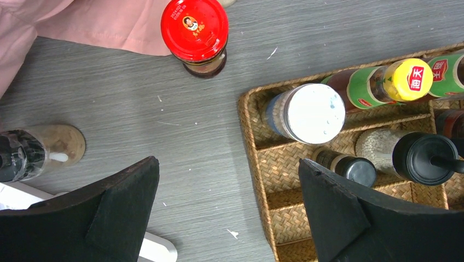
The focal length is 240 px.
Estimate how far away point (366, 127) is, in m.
0.32
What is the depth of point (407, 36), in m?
0.37
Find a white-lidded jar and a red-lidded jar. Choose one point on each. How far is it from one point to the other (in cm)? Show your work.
White-lidded jar: pixel (303, 115), depth ~ 21.9 cm
Red-lidded jar: pixel (193, 18), depth ~ 22.5 cm
Difference in the image plane ~ 13.9 cm
Depth difference = 22.5 - 21.9 = 0.6 cm
Total distance = sqrt(difference in the image plane**2 + depth difference**2) = sqrt(13.9**2 + 0.6**2) = 13.9 cm
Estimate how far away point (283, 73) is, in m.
0.37
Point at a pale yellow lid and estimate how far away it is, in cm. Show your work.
Location: (408, 80)
Edge pixels: (407, 59), (407, 100)
Span in the image = 100 - 59 = 41 px
Actual span ~ 3.2 cm
Distance from the camera = focal length * actual span / span in the image = 240 * 3.2 / 41 = 18.7 cm
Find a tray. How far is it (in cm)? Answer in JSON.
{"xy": [279, 186], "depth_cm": 37.9}
